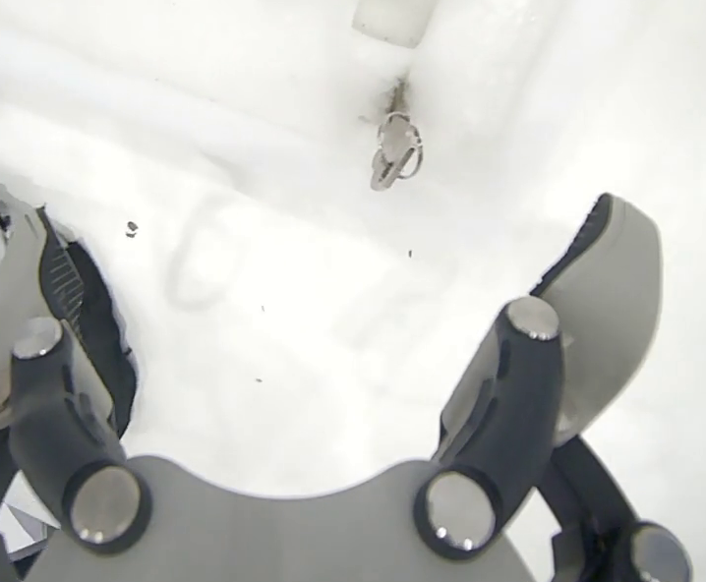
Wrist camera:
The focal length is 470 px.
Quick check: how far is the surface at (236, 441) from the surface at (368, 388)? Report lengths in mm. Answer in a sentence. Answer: distance from the surface at (236, 441) to the surface at (368, 388) is roughly 96 mm
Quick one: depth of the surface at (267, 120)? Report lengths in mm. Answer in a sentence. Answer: The surface at (267, 120) sits 151 mm from the camera.
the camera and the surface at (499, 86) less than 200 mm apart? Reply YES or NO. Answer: YES
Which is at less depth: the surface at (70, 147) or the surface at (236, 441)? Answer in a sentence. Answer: Comparing the surface at (70, 147) with the surface at (236, 441), the nearer to the camera is the surface at (70, 147).
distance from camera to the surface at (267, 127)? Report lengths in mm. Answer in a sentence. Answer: The distance from the camera to the surface at (267, 127) is 152 mm.
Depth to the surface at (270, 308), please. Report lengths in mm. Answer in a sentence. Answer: In this image, the depth of the surface at (270, 308) is roughly 239 mm.
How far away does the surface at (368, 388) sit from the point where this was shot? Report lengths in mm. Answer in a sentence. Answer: In this image, the depth of the surface at (368, 388) is roughly 263 mm.
